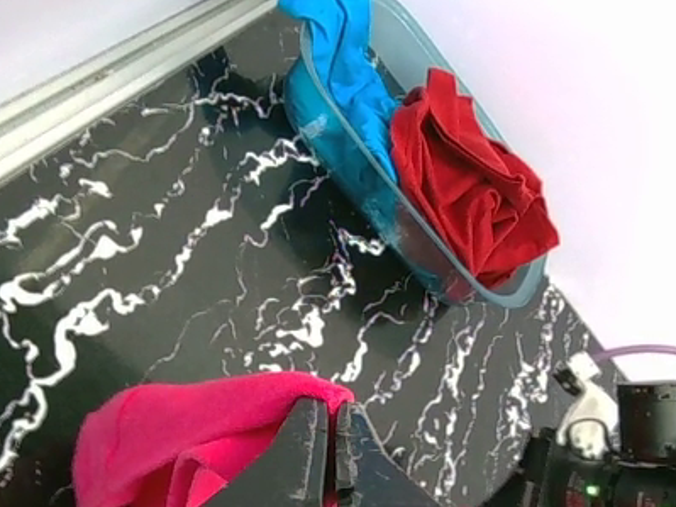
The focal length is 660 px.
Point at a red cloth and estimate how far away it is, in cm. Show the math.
Pixel: (473, 190)
Endpoints: (404, 106), (533, 259)
Size in pixels = √((533 - 404)² + (259 - 106)²) = 200 px
Physical size ≈ 21.1 cm
Distance = focal length · physical size / size in pixels = 660 · 21.1 / 200 = 69.6 cm
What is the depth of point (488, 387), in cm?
73.0
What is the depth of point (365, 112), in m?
0.644
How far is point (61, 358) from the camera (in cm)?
41.5
